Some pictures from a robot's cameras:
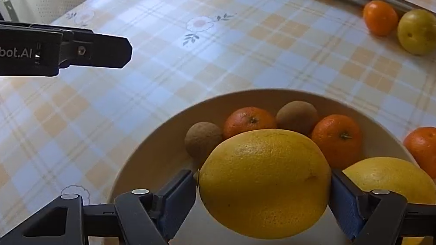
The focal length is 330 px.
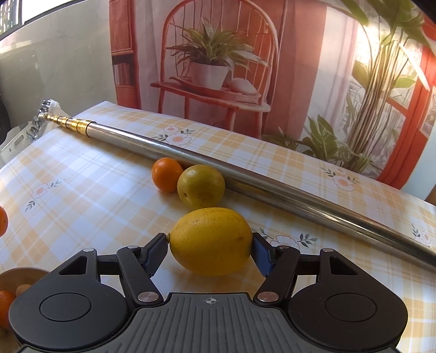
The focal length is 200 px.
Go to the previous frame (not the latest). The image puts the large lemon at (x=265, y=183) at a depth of 11.7 centimeters.
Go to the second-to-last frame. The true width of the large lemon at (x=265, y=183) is 5.2 centimeters.
